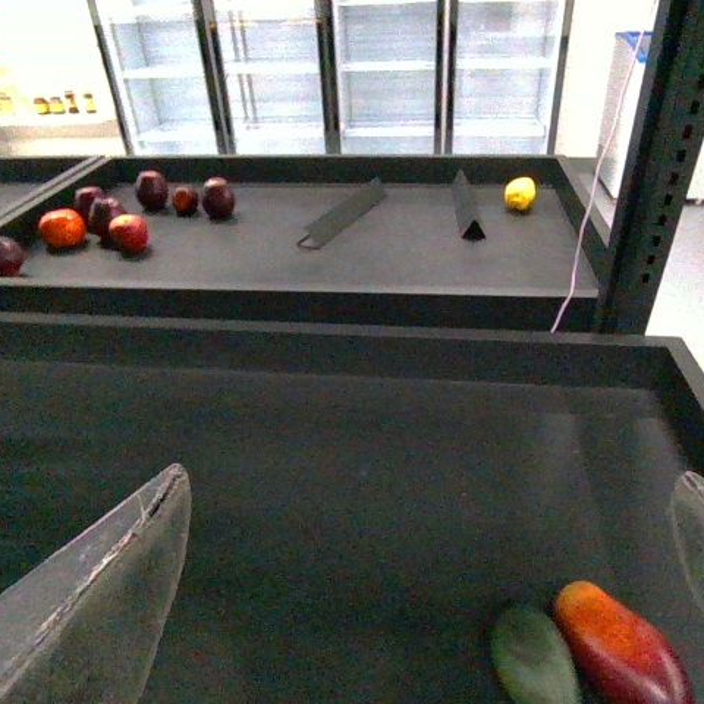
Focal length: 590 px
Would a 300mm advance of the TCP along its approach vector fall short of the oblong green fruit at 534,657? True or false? False.
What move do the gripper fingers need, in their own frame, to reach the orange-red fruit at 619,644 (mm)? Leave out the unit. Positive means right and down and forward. [177, 348, 204]
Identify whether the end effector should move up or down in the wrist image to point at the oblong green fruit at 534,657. down
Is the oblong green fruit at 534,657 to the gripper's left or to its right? right
